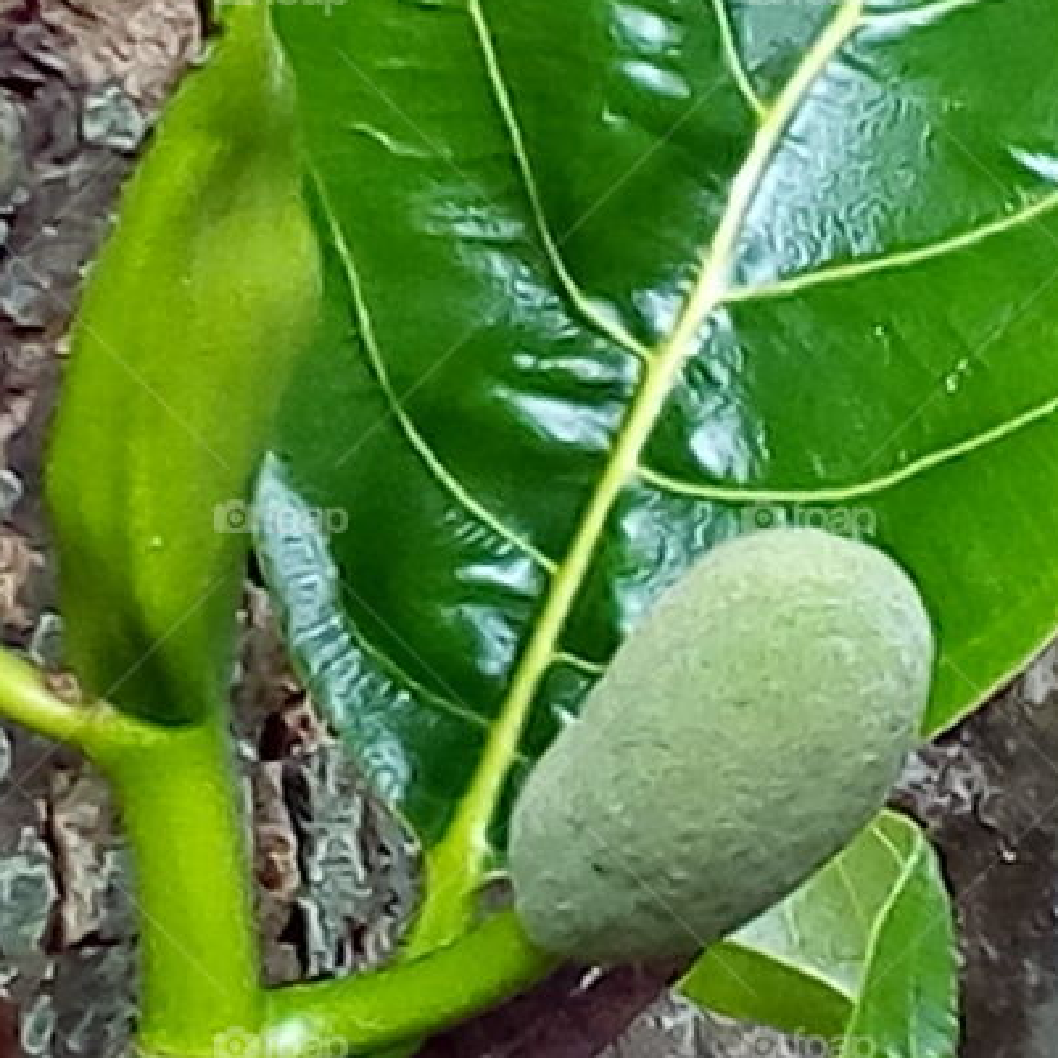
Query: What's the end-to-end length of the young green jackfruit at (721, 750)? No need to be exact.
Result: 36 mm
